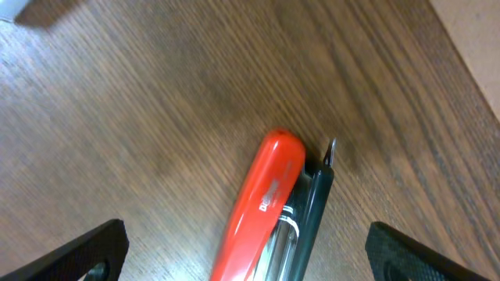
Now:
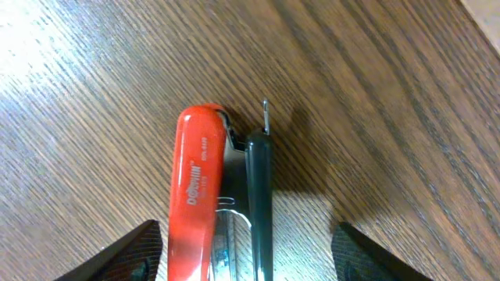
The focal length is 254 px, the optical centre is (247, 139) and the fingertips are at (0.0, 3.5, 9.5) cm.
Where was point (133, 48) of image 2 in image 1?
[209, 78]
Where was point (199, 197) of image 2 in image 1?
[270, 205]
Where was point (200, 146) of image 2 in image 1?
[284, 166]
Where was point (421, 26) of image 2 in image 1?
[438, 83]
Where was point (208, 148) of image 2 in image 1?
[290, 169]
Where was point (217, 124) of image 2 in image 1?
[301, 152]
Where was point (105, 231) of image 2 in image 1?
[163, 233]
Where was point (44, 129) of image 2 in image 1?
[117, 141]
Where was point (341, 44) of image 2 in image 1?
[379, 91]
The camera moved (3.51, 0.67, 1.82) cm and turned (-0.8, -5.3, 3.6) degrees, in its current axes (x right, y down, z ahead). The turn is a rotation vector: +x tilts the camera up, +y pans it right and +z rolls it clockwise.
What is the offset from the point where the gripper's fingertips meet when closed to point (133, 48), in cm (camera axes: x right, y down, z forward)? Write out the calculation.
Same point in image 1: (209, 78)
Lens distortion: small
With the camera's turn undone = (209, 78) rotated by (0.8, 5.3, -3.6) degrees = (229, 77)
Shift in x = 229 - 133 = 96 px
Pixels from centre = 229 - 247 = -18 px
Depth = (focal length · move right - pixels from centre · move ahead) / shift = (254 · 3.51 - (-18) · 1.82) / 96 = (891.54 - (-32.76)) / 96 = 924.3 / 96 = 9.6 cm
Right of the camera = (x - centre x) · depth / focal length = (133 - 247) · 9.6 / 254 = -4.3 cm
Down from the camera = (y - centre y) · depth / focal length = (48 - 139) · 9.6 / 254 = -3.4 cm
Offset = (right, down, depth) - fingertips = (-4.3, -3.4, 9.6) - (0.0, 3.5, 9.5) = (-4.3, -6.9, 0.1) cm
Between the fingers? no
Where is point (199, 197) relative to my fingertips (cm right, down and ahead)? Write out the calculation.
Same point in image 1: (270, 205)
Lens distortion: small
With the camera's turn undone = (270, 205) rotated by (0.8, 5.3, -3.6) degrees = (298, 200)
Shift in x = 298 - 199 = 99 px
Pixels from centre = 298 - 247 = 51 px
Depth = (focal length · move right - pixels from centre · move ahead) / shift = (254 · 3.51 - 51 · 1.82) / 99 = (891.54 - 92.82) / 99 = 798.72 / 99 = 8.1 cm
Right of the camera = (x - centre x) · depth / focal length = (199 - 247) · 8.1 / 254 = -1.5 cm
Down from the camera = (y - centre y) · depth / focal length = (197 - 139) · 8.1 / 254 = 1.8 cm
Offset = (right, down, depth) - fingertips = (-1.5, 1.8, 8.1) - (0.0, 3.5, 9.5) = (-1.5, -1.7, -1.4) cm
Between the fingers? no
